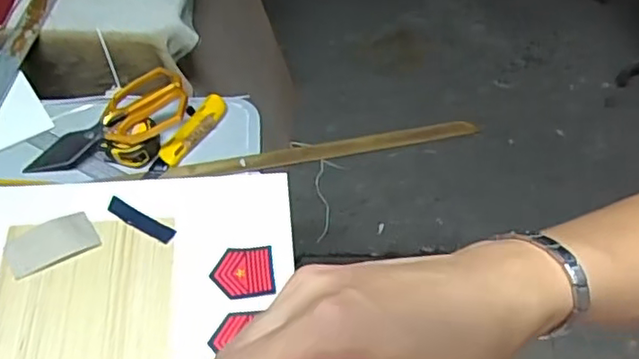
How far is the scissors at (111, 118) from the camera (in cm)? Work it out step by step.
Edges: (39, 172), (165, 68)
True size across the view: about 21.2 cm
Size in the image = sqrt((165 - 39)^2 + (172 - 68)^2) = 163 px
Focal length: about 620 px
Depth = focal length * true size / size in the image = 620 * 21.2 / 163 = 80.6 cm
